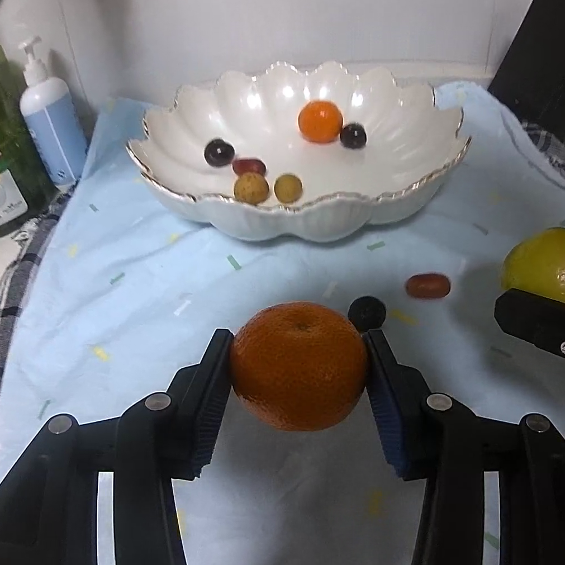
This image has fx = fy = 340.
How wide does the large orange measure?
Around 4.2 cm across.
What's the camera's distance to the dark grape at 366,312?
It's roughly 19.6 cm from the lens.
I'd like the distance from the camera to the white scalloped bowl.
Looks like 35.6 cm.
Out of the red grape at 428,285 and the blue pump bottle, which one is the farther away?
That would be the blue pump bottle.
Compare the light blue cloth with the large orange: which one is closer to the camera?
The large orange, it seems.
